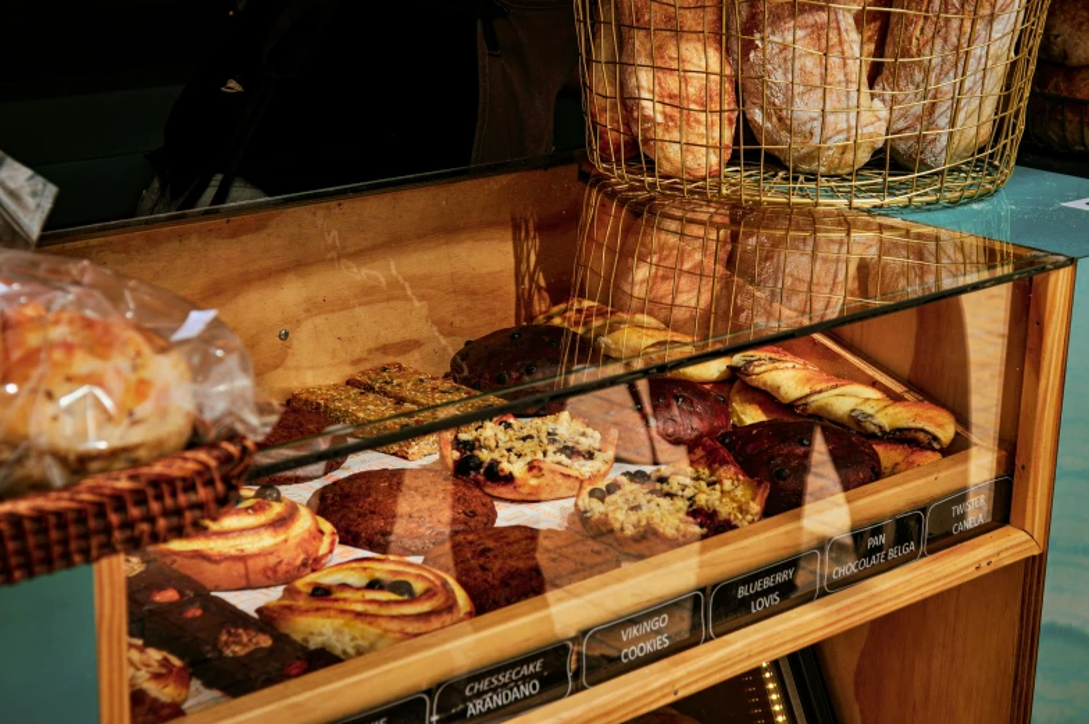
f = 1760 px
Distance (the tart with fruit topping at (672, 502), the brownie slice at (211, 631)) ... 300 mm.
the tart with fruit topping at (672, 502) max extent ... 118 mm.
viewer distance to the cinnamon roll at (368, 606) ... 992 mm.
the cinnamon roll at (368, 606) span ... 120 mm.
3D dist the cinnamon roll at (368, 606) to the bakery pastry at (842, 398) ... 402 mm.
